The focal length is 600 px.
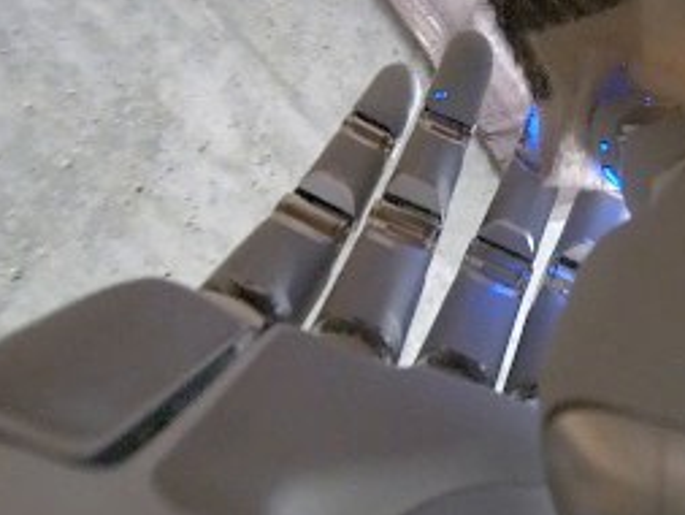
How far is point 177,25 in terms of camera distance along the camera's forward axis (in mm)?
607

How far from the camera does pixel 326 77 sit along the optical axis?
73.1 centimetres

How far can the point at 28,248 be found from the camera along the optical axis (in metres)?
0.498

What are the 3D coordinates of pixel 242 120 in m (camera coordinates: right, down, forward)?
(-0.091, -0.127, 0.639)

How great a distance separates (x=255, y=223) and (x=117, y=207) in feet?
0.419

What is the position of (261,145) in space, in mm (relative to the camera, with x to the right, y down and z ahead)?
(-75, -108, 652)

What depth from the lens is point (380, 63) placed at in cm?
80.6

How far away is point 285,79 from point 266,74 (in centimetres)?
2.4

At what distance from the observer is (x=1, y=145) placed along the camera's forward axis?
0.496m

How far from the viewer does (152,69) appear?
0.582 metres

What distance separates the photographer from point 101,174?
1.767 ft

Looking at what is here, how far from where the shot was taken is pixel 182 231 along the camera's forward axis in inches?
22.79

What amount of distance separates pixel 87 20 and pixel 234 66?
0.133m

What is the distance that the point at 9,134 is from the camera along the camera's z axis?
500 millimetres

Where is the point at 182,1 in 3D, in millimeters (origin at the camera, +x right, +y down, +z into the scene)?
(-141, -225, 614)
